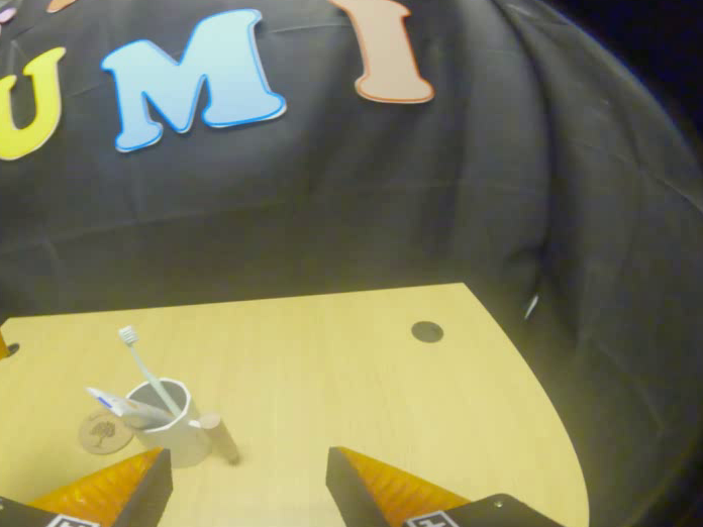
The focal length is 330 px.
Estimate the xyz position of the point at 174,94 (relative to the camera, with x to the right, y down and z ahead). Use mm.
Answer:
(-281, -370, 455)

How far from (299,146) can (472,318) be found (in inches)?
18.07

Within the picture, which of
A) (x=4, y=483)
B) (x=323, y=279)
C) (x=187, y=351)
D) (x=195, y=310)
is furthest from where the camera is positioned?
(x=323, y=279)

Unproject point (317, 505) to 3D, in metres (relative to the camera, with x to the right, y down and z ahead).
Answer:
(-0.011, 0.276, 0.246)

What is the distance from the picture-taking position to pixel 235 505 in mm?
231

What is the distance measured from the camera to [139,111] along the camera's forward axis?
0.451 m

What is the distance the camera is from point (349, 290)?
2.247 ft

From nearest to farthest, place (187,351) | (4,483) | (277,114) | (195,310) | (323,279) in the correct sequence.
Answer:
1. (4,483)
2. (187,351)
3. (277,114)
4. (195,310)
5. (323,279)

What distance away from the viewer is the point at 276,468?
284 mm

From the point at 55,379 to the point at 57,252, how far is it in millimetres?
349

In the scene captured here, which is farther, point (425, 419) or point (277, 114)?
point (277, 114)

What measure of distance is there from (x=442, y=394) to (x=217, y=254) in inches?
19.15

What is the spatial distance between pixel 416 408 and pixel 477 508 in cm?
33.6

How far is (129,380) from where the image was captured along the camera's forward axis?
374mm

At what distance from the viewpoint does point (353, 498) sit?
0.100 m

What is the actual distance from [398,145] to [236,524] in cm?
69.0

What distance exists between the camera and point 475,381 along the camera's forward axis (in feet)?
1.392

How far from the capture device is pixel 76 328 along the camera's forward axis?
1.556 feet

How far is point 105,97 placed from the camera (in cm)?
41.9

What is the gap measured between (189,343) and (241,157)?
384mm

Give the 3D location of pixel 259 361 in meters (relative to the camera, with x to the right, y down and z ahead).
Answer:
(-0.134, 0.167, 0.449)

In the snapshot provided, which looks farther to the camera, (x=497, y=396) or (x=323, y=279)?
(x=323, y=279)

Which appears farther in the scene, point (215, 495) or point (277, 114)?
point (277, 114)
